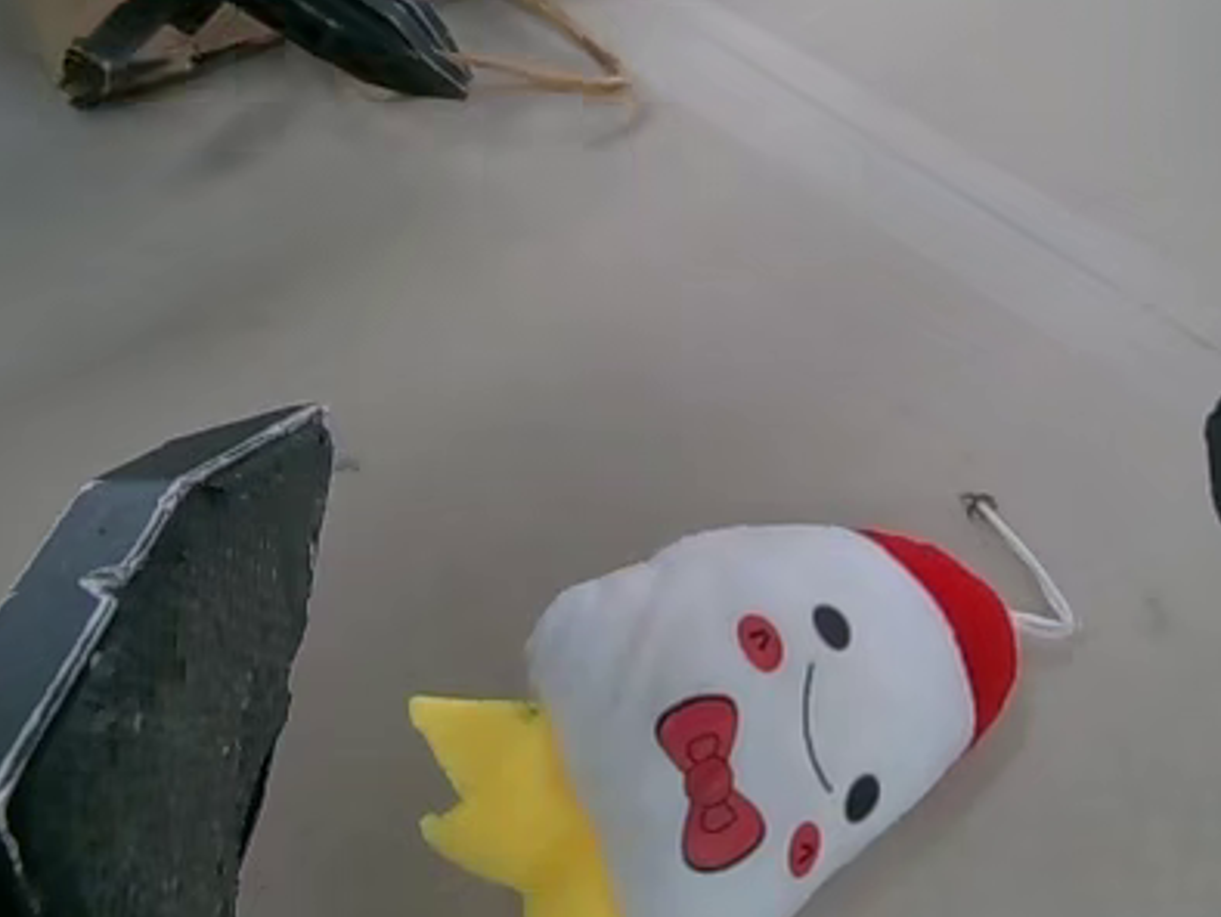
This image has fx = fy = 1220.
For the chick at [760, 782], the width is 0.067 m.
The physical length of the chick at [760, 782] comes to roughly 0.103 m.
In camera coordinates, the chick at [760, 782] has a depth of 0.204 m.
